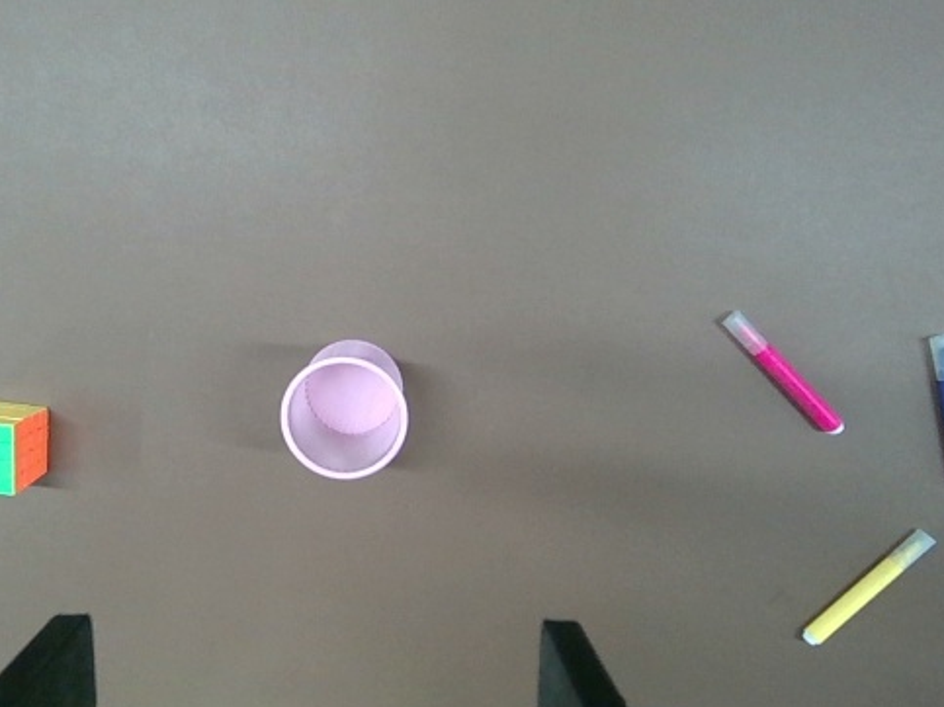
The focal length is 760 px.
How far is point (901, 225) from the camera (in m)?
0.580
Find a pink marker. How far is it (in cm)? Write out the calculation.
Position in the image: (786, 377)
Edges: (727, 315), (839, 433)
Apparent size = sqrt((839 - 727)^2 + (433 - 315)^2) = 163 px
Actual size: about 13.4 cm
Depth = focal length * actual size / apparent size = 760 * 13.4 / 163 = 62.5 cm
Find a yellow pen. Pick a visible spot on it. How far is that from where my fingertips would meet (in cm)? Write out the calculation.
Where the fingertips would meet: pixel (317, 667), depth: about 16.4 cm
Yellow pen: pixel (917, 543), depth: about 62.6 cm
Ahead = object depth - fingertip depth = 62.6 - 16.4 = 46.2 cm
Right of the fingertips: about 47.1 cm
Down from the fingertips: about 7.4 cm
Straight-line distance = sqrt(ahead^2 + right^2 + down^2) = sqrt(46.2^2 + 47.1^2 + 7.4^2) = 66.4 cm
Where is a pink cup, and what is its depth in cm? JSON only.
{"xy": [344, 407], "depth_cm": 62.8}
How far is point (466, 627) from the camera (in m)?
0.667
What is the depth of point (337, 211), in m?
0.600
